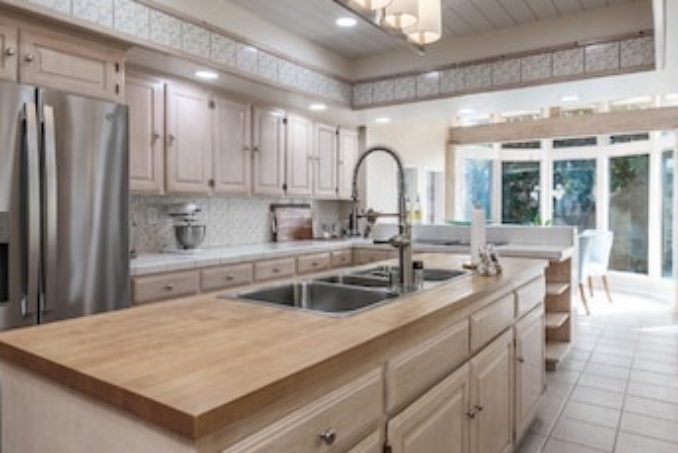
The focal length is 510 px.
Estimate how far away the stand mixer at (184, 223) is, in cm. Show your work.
Endpoints: (186, 202), (186, 250)
True size ≈ 34.6 cm
Apparent size = 250 − 202 = 48 px
Depth = focal length × true size ÷ apparent size = 510 × 34.6 ÷ 48 = 367.6 cm
